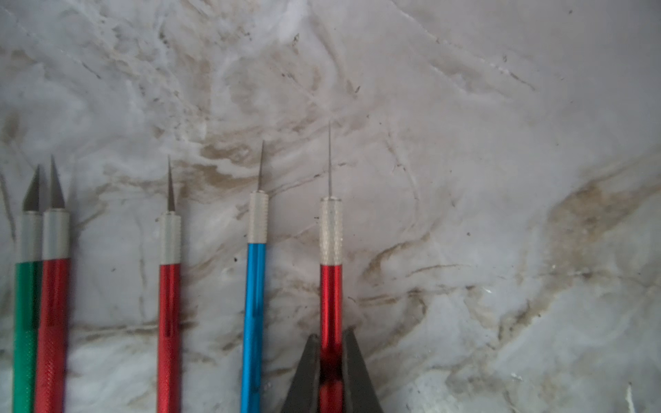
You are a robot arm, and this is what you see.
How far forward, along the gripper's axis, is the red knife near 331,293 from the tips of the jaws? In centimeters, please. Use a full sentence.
Depth-wise, along the approach, the red knife near 331,293 lies in front of the fingers by 0.7 cm.
